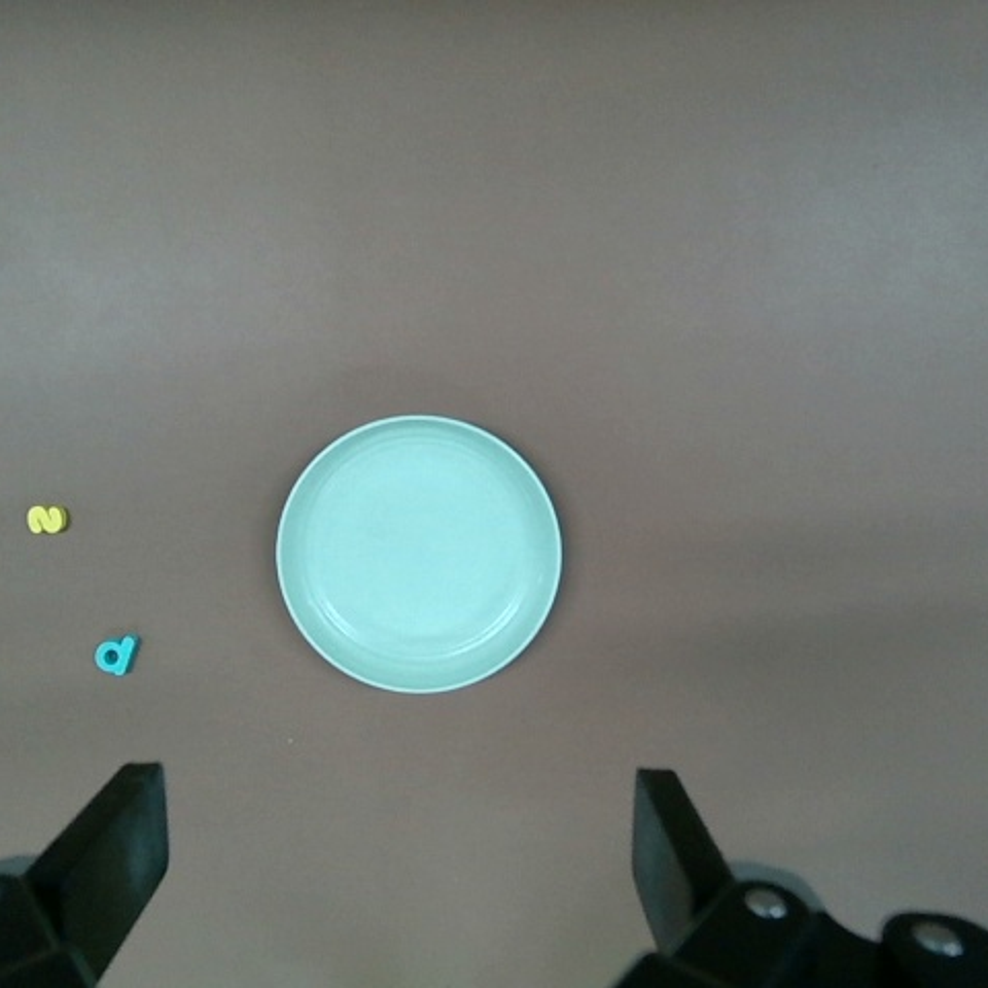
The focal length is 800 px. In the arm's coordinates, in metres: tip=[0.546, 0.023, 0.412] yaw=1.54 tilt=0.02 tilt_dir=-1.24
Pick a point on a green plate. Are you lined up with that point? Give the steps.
Green plate: pixel (416, 552)
Where the gripper would land: (447, 511)
Gap right in the image ≈ -0.023 m
Gap up in the image ≈ -0.030 m
Image right, in the arm's axes = (cos(yaw), sin(yaw)) = (cos(1.54), sin(1.54)) = (0.031, 1.000)
Image up, in the arm's axes = (-sin(yaw), cos(yaw)) = (-1.000, 0.031)
Move = gap right · image right + gap up · image up = -0.023 · (0.031, 1.000) + (-0.030) · (-1.000, 0.031) = (0.029, -0.024) m
Goal = tip + move = (0.546, 0.023) + (0.029, -0.024) = (0.575, -0.001) m
Distance to move = √(0.029² + (-0.024)²) = 0.038 m
Lined up (within 0.02 m)? 0.038 ≥ 0.02, so no
